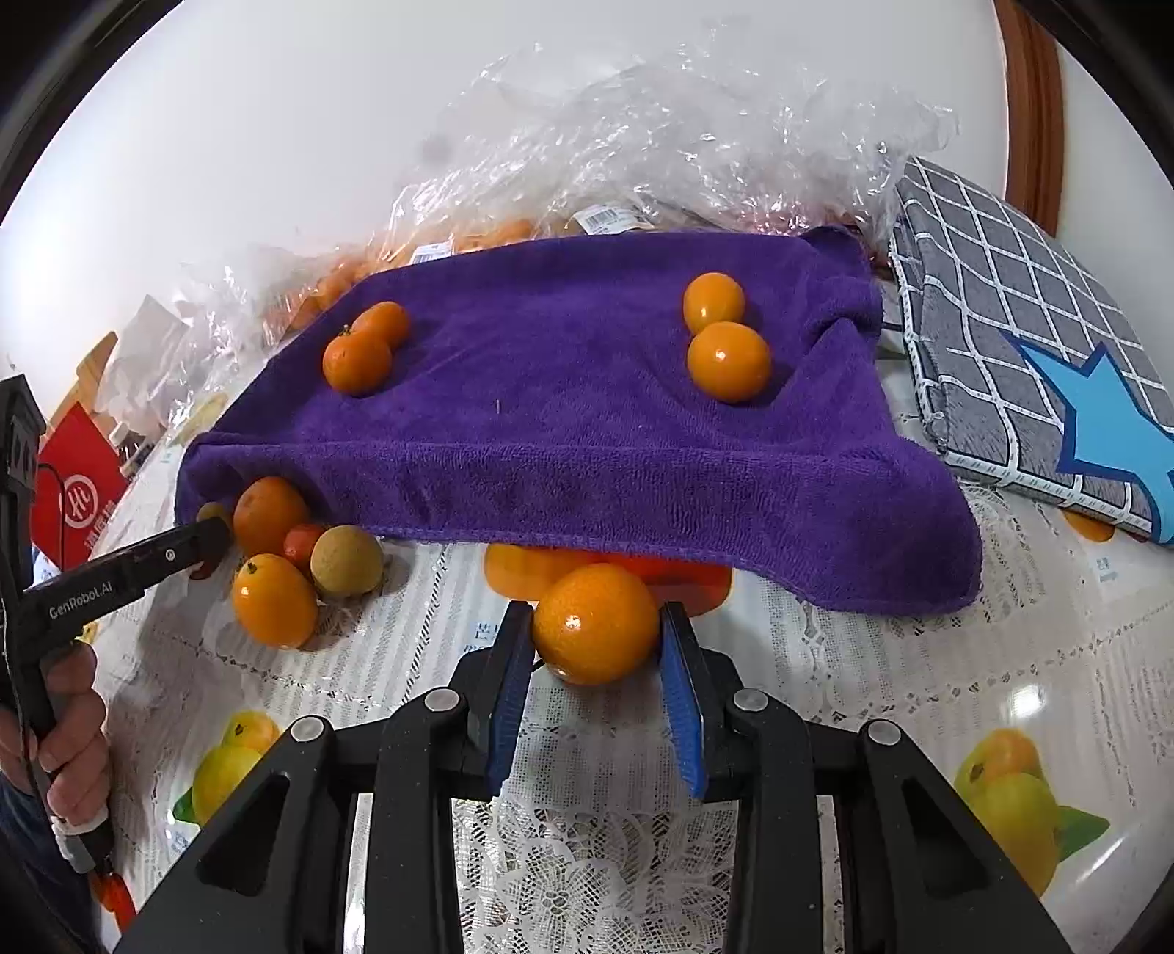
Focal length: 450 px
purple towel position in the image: (558, 412)
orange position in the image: (596, 622)
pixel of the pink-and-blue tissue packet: Not visible
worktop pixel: (844, 661)
